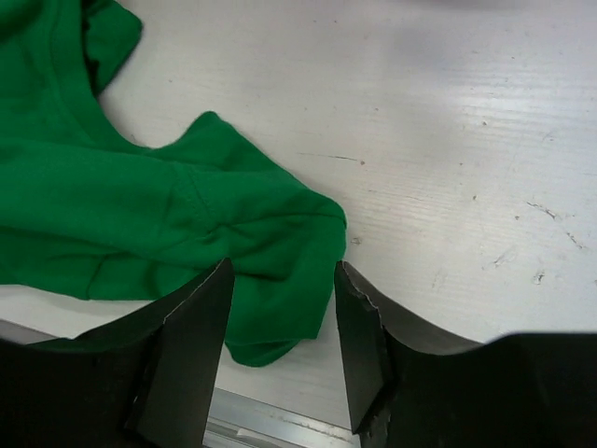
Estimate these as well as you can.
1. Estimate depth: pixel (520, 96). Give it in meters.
about 0.207 m
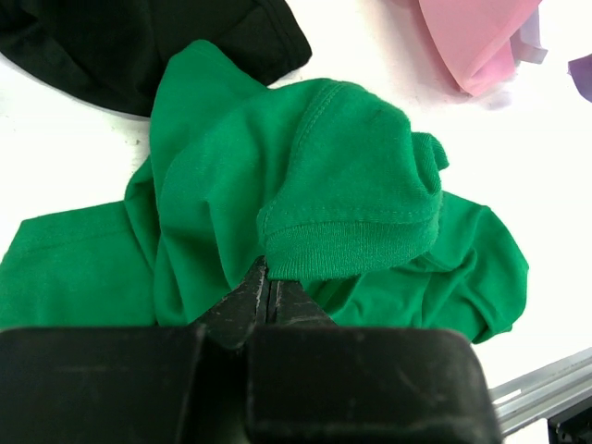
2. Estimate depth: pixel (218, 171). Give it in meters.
about 0.164 m
